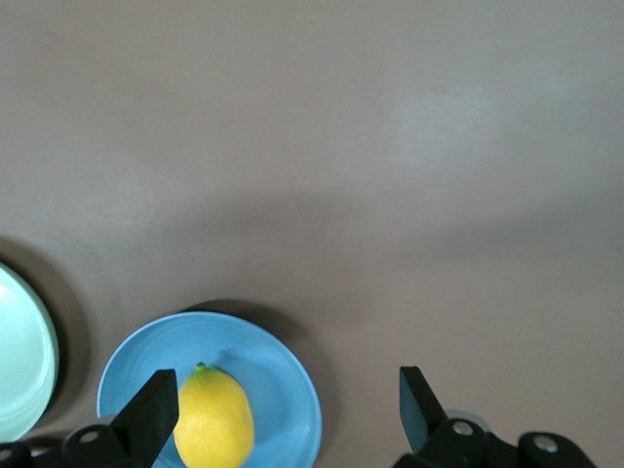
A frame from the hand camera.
Which way should you move, and how far in each direction, so you point directly at the lemon?
[a] 70mm right, then 115mm up
[b] 70mm left, then 115mm down
[c] 70mm right, then 115mm down
[d] 70mm left, then 115mm up

b

Hey, is the blue plate at [176, 341] within 400mm of your fingertips right now?
[a] Yes
[b] No

a

How far from the camera would you say the lemon is?
[a] 522mm
[b] 302mm

b

